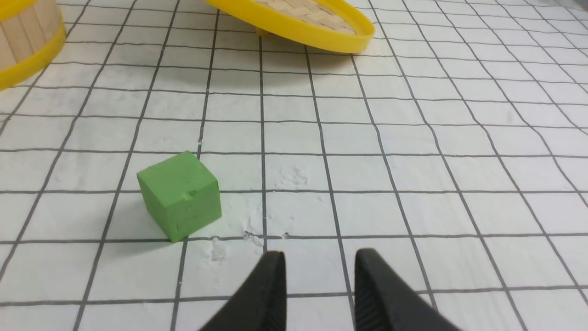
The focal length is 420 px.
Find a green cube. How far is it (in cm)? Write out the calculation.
Location: (178, 184)
Edge pixels: (165, 160), (199, 229)
Size in the image = √((199 − 165)² + (229 − 160)²) = 77 px
True size ≈ 4.6 cm
Distance from the camera = focal length × true size / size in the image = 420 × 4.6 / 77 = 25.1 cm
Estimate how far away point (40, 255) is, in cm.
23.8
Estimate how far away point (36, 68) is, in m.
0.37
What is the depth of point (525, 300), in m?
0.24
